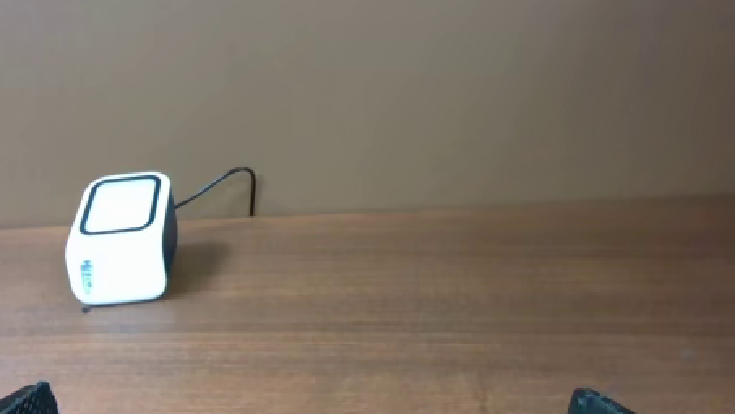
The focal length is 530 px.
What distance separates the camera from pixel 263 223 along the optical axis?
618mm

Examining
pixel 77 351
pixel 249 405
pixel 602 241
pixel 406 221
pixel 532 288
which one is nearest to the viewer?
pixel 249 405

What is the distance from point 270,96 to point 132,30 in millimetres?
165

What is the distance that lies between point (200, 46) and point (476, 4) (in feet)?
0.960

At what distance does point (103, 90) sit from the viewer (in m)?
0.574

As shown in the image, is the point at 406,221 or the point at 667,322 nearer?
the point at 667,322

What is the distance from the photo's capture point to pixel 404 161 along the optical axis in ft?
2.039

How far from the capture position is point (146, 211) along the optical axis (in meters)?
0.479

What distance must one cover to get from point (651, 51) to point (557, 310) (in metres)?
0.311

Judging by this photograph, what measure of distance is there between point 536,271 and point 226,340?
11.28 inches

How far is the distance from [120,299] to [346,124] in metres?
0.304

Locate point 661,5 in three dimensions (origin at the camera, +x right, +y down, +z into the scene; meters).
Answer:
(0.291, -0.201, 0.562)

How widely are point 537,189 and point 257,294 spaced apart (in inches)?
13.98

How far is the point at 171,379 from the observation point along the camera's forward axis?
1.229 ft

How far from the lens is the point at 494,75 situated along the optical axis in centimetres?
58.4

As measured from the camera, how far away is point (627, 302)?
45.7cm

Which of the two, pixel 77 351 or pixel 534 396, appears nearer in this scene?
pixel 534 396

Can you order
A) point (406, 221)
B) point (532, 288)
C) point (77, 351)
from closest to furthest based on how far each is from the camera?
point (77, 351) < point (532, 288) < point (406, 221)

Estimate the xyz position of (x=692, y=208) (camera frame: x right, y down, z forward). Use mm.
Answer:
(354, 2, 618)

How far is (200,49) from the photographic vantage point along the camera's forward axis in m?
0.560

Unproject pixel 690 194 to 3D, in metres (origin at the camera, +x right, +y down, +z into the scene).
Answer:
(0.370, -0.014, 0.649)

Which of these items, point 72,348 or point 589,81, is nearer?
point 72,348

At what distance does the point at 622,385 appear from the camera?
36.8 centimetres
